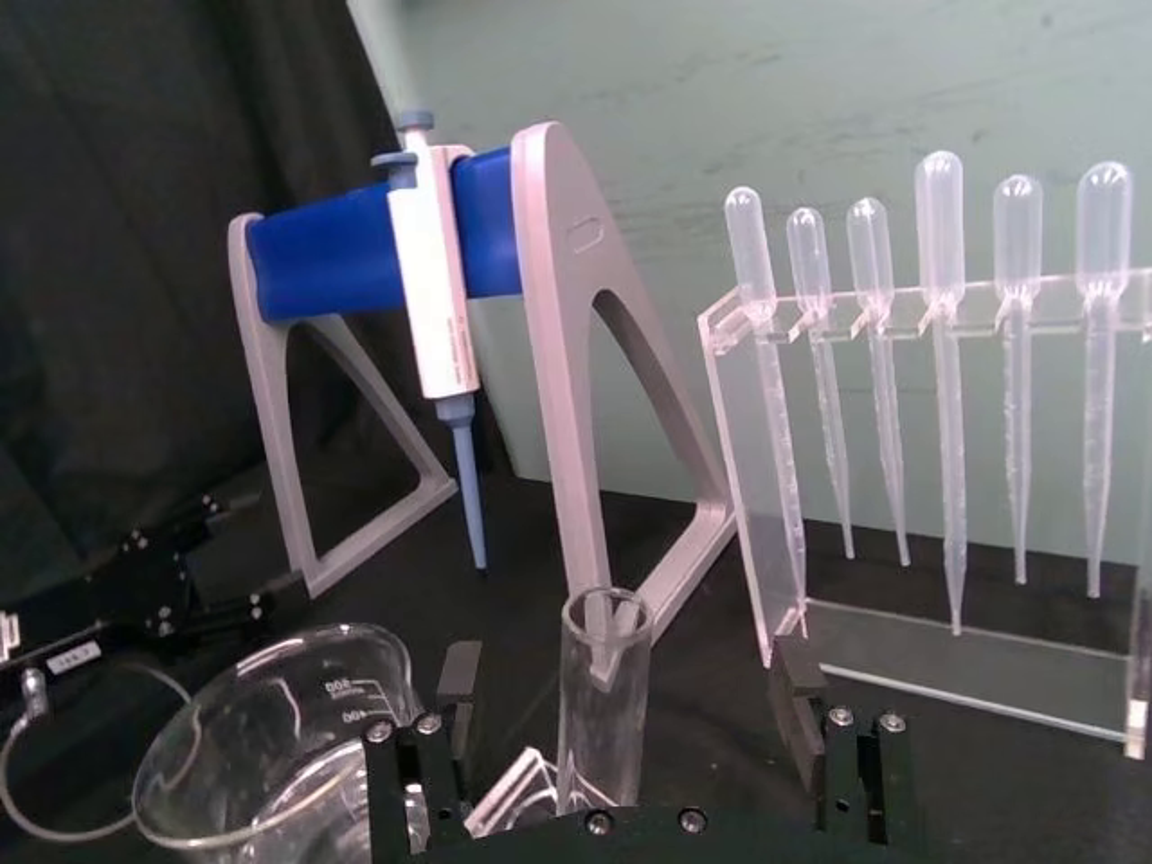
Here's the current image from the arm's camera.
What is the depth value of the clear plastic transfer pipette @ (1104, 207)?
215 mm
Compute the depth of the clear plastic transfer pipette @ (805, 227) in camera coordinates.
268 mm
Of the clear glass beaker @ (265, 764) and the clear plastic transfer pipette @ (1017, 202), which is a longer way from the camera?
the clear glass beaker
